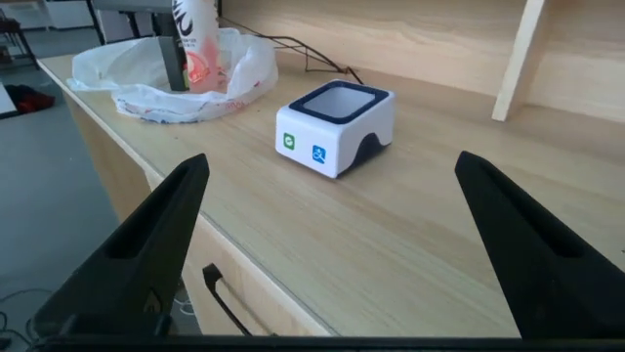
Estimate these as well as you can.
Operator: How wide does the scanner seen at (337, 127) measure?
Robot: 5.2 inches
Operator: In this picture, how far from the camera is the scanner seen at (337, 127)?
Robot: 12.1 inches
